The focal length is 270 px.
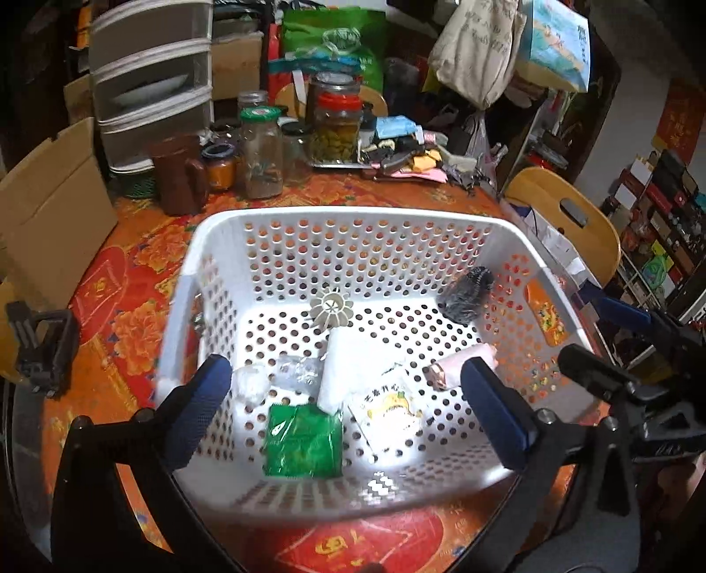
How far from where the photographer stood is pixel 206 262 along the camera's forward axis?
0.589 ft

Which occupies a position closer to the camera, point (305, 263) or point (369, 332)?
point (305, 263)

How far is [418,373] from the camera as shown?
25.3cm

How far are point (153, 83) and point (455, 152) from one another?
68.1 centimetres

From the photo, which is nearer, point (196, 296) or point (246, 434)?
point (196, 296)

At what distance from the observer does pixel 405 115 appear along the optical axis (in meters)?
0.951

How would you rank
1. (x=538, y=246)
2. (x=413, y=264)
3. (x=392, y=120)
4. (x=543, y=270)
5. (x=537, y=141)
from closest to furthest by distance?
(x=543, y=270) < (x=413, y=264) < (x=538, y=246) < (x=392, y=120) < (x=537, y=141)

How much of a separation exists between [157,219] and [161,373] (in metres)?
0.359

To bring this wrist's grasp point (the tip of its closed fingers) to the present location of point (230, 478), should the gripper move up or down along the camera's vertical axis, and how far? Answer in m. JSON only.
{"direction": "down", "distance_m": 0.096}

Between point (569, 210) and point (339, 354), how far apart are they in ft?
2.491

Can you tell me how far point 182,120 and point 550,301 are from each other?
1.884 feet

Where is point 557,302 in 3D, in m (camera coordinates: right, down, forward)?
(0.191, 0.022, 0.190)

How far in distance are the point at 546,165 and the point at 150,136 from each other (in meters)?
2.249

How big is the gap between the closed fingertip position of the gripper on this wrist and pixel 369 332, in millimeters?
149

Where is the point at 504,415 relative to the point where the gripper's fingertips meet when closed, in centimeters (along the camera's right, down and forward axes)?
(5.2, 1.1, -6.1)

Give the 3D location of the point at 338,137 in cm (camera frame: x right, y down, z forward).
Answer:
(-1.4, -26.7, 46.7)

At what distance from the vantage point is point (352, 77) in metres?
0.435

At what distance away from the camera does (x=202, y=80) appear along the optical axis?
342 millimetres

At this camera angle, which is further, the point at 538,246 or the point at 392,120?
the point at 392,120

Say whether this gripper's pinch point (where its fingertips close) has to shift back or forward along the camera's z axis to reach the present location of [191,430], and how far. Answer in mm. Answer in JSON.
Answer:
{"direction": "back", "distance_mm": 61}

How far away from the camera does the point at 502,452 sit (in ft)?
0.212

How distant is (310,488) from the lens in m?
0.145

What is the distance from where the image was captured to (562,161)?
4.627 feet

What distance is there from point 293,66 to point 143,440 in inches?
39.54

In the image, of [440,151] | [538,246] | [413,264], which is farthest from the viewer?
[440,151]

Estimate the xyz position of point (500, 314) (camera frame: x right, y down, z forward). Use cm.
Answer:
(17.1, 4.1, 26.4)

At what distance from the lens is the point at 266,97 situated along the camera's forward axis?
1.333ft
